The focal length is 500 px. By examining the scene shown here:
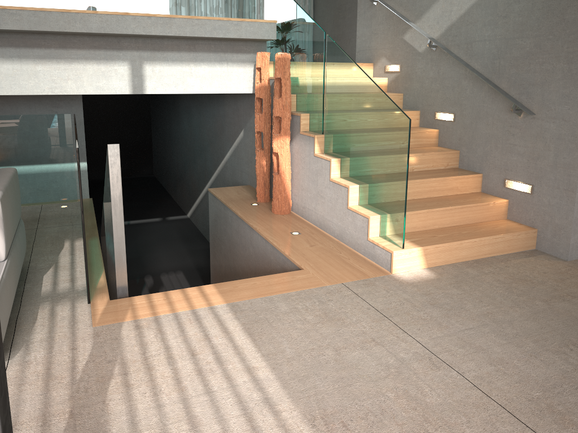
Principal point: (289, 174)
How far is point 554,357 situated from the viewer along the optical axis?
8.33 ft

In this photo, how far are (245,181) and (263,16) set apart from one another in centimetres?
746

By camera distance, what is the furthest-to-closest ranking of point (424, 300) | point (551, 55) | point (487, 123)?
point (487, 123) → point (551, 55) → point (424, 300)

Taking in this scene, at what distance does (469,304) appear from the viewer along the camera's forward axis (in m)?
3.12

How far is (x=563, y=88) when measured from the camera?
12.5 feet

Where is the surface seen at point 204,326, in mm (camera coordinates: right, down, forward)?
(-482, 861, 2831)

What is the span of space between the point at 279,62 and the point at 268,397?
11.0 feet

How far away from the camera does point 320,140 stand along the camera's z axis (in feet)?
15.1

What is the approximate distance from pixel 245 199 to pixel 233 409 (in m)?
3.68

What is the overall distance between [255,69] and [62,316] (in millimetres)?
3456

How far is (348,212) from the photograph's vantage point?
13.6 feet

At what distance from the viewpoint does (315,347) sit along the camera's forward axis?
262cm

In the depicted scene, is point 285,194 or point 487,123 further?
point 285,194

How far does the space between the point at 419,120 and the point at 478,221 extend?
59.8 inches

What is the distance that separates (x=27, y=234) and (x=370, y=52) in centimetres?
430

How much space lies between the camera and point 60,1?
15.2ft

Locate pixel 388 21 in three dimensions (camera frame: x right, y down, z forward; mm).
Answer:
(1156, -1788, 5822)

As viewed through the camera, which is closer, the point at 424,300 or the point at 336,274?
the point at 424,300

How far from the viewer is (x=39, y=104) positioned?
6.28 m

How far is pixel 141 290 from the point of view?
269 inches

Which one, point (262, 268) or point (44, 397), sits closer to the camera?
point (44, 397)

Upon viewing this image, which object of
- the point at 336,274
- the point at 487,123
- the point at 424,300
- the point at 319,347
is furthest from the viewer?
the point at 487,123

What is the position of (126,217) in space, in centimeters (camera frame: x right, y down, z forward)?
(-336, 88, 1030)
